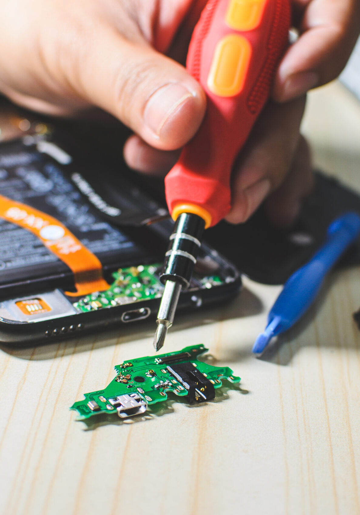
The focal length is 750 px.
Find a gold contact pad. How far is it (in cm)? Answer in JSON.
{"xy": [33, 306], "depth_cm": 25.1}
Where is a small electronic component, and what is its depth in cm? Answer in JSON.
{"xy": [156, 383], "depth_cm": 23.4}
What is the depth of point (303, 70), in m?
0.296
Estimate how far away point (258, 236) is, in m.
0.329
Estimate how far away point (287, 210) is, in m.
0.334
